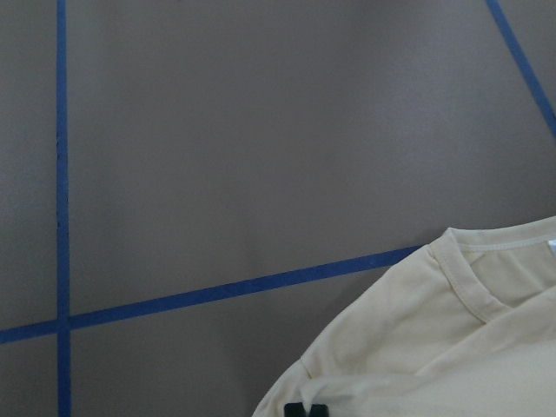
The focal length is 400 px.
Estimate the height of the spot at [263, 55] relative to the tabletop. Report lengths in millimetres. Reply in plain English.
Its height is 0 millimeters.
